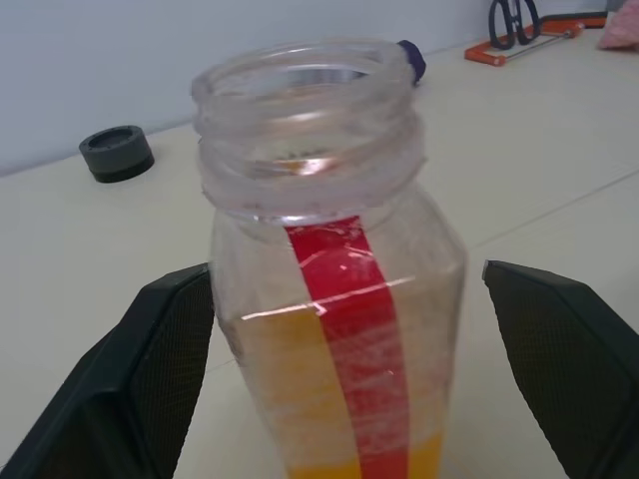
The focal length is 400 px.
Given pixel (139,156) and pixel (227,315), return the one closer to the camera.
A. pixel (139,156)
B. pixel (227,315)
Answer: B
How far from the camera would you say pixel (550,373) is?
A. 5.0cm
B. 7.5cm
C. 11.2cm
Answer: B
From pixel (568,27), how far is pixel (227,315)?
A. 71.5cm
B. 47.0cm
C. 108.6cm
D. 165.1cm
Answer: A
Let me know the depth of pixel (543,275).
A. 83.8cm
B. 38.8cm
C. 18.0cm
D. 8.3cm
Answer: D
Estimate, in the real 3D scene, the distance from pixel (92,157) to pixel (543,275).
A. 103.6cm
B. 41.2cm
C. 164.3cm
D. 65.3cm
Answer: B
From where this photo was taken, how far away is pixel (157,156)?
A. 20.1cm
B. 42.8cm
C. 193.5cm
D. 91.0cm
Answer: B
